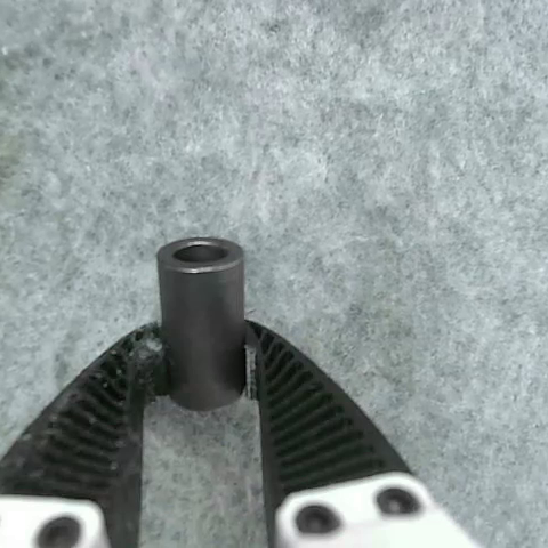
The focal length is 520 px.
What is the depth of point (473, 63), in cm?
17.0
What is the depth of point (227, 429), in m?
0.139
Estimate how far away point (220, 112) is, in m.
0.137
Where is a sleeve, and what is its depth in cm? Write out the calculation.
Position in the image: (202, 325)
Endpoints: (199, 237), (208, 409)
Size in the image = sqrt((208 - 199)**2 + (409 - 237)**2) = 172 px
Real size ~ 3.9 cm
Depth = focal length * real size / size in the image = 520 * 3.9 / 172 = 11.8 cm
